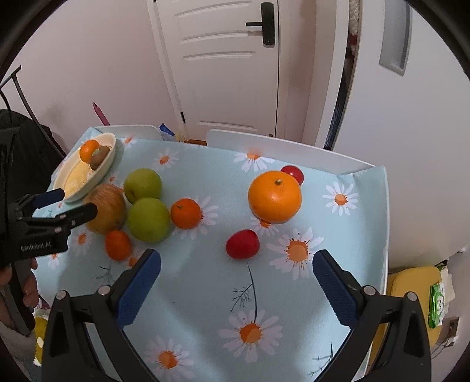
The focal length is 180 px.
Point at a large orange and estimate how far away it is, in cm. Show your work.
Location: (274, 196)
Opposite edges: (247, 197), (301, 197)
Apparent span = 301 - 247 = 54 px
True span: about 5.9 cm
Distance from the camera = focal length * true span / apparent span = 180 * 5.9 / 54 = 19.7 cm
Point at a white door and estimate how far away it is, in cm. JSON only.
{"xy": [223, 64], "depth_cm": 87.7}
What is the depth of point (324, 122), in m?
0.256
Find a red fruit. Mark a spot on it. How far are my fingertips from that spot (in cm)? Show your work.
Where the fingertips would meet: pixel (237, 250), depth: about 12.9 cm
Red fruit: pixel (243, 244), depth: about 17.5 cm
Ahead = object depth - fingertip depth = 17.5 - 12.9 = 4.6 cm
Right of the fingertips: about 0.6 cm
Down from the fingertips: about 0.7 cm
Straight-line distance = sqrt(ahead^2 + right^2 + down^2) = sqrt(4.6^2 + 0.6^2 + 0.7^2) = 4.7 cm
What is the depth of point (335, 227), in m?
0.198
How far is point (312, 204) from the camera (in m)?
0.220
